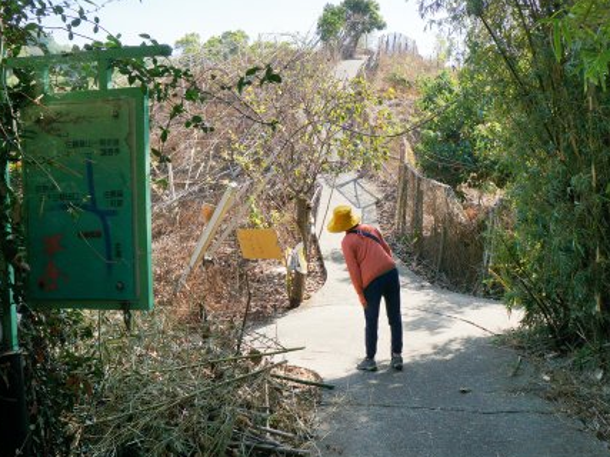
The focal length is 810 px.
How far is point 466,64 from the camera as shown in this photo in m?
8.19

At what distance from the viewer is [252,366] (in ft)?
20.1

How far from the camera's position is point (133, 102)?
3667 millimetres

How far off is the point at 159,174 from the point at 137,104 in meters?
9.84

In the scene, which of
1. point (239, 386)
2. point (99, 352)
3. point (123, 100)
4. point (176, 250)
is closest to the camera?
point (123, 100)

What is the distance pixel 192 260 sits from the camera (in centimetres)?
1076

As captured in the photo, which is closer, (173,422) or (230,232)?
(173,422)

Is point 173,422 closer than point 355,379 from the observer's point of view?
Yes

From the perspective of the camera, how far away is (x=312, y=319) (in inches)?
400

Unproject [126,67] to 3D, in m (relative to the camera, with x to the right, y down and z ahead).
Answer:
(-0.88, -0.79, 4.01)

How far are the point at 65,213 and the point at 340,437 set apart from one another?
113 inches

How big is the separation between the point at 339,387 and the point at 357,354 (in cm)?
126

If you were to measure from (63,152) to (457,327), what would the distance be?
6.62 metres

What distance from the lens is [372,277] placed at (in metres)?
7.30

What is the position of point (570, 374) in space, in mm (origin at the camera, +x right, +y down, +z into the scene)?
(2249, 1240, 6779)

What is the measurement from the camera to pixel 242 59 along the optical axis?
15.0 meters

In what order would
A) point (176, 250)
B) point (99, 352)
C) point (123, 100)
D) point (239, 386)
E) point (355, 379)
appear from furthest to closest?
point (176, 250), point (355, 379), point (239, 386), point (99, 352), point (123, 100)

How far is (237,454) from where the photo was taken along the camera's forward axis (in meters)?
5.19

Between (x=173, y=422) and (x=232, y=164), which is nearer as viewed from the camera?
(x=173, y=422)

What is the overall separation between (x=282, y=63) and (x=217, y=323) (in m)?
7.77

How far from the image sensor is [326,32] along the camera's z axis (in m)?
15.0

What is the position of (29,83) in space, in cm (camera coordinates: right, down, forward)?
(-122, -64, 362)

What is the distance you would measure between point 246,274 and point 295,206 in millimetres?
1877
